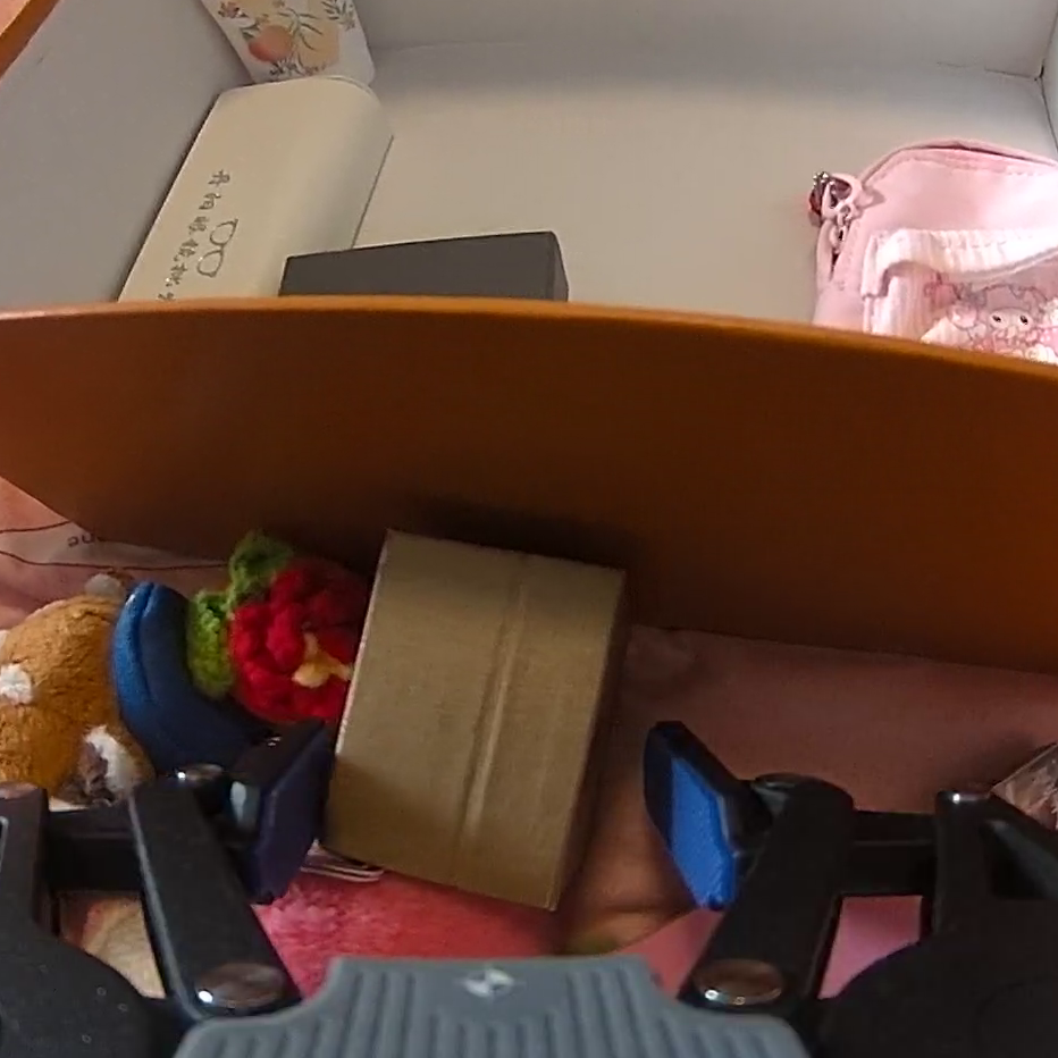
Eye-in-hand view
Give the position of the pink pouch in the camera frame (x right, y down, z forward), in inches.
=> (4.4, -2.3, 6.3)
